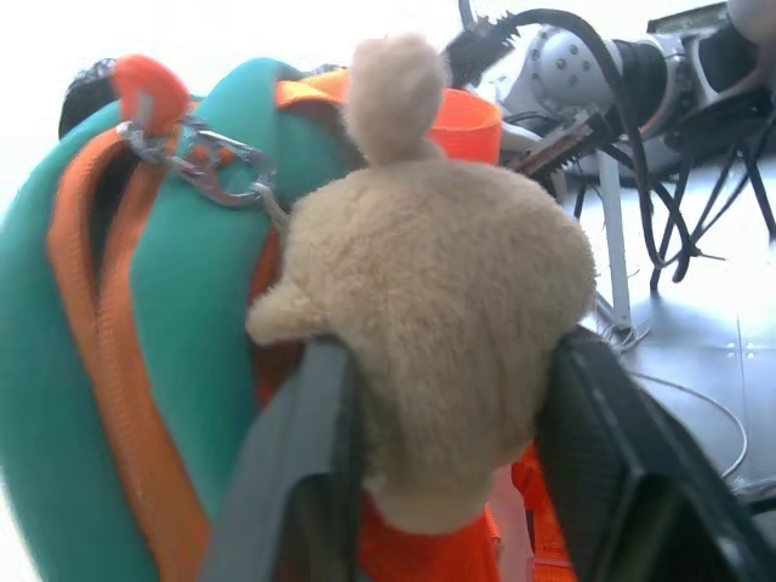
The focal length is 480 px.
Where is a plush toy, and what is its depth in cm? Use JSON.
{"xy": [449, 315], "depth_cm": 7.7}
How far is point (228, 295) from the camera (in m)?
0.09
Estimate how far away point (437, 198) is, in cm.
8.5
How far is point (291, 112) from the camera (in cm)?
11.0
